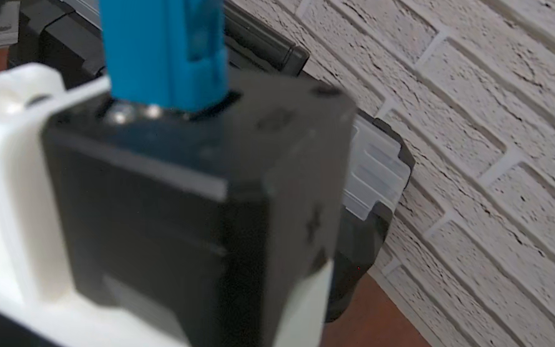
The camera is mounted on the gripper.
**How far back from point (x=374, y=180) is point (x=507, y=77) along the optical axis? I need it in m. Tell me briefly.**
by 0.075 m

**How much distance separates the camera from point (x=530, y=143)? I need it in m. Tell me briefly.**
Looks like 0.473 m.

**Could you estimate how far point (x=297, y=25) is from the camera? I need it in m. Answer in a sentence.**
The depth is 0.622 m.

